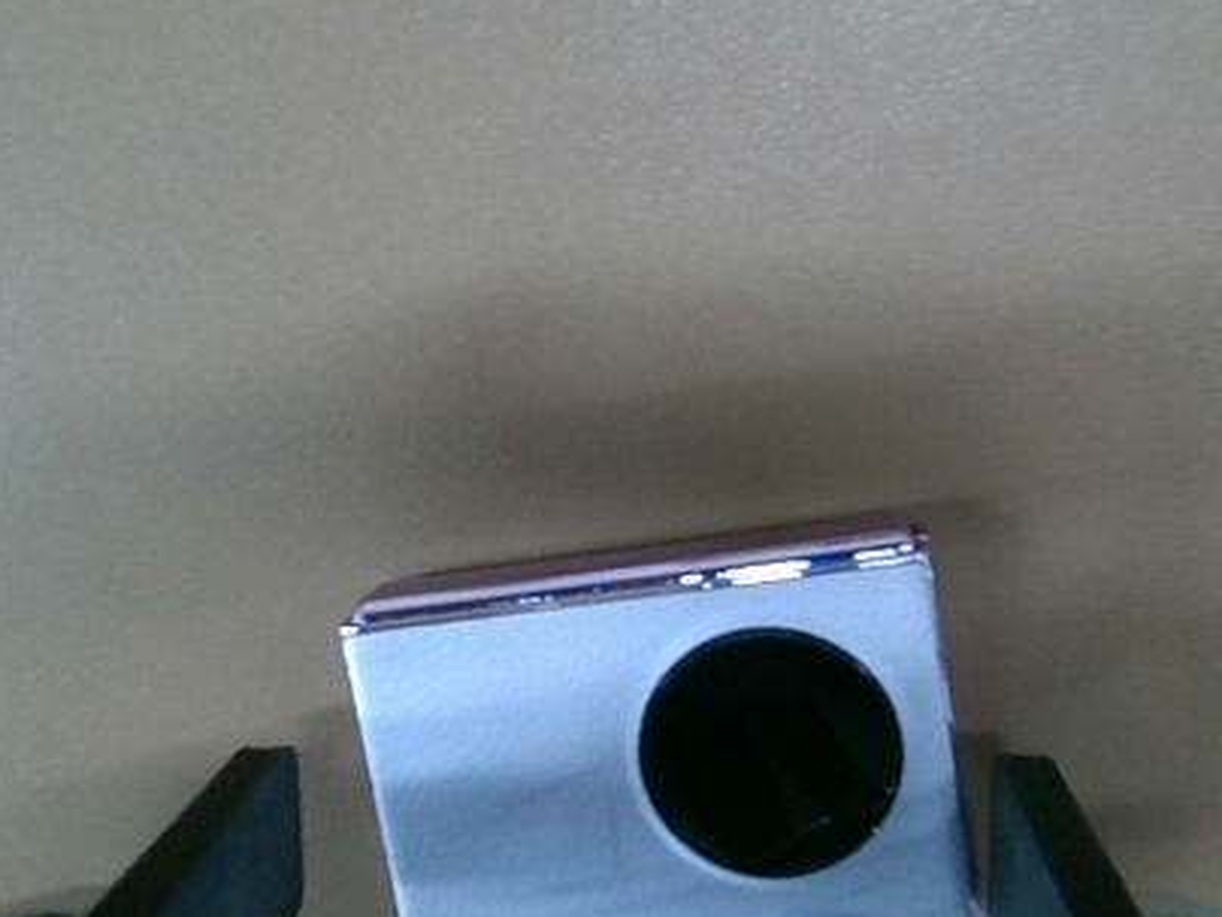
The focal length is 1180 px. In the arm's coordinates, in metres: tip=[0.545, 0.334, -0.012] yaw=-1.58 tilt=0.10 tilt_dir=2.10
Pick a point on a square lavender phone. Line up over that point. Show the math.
Square lavender phone: pixel (669, 791)
Spot straight below the gripper: (649, 780)
Offset right in the picture ~ 0.006 m
Offset up in the picture ~ 0.011 m
Picture right, in the arm's axes = (cos(yaw), sin(yaw)) = (cos(-1.58), sin(-1.58)) = (-0.009, -1.000)
Picture up, in the arm's axes = (-sin(yaw), cos(yaw)) = (1.000, -0.009)
Move = offset right * picture right + offset up * picture up = 0.006 * (-0.009, -1.000) + 0.011 * (1.000, -0.009) = (0.011, -0.006) m
Target = tip + move = (0.545, 0.334) + (0.011, -0.006) = (0.556, 0.328) m
Length of the move = sqrt(0.011**2 + (-0.006)**2) = 0.013 m
Lined up to begin with (within 0.02 m)? 0.013 < 0.02, so yes
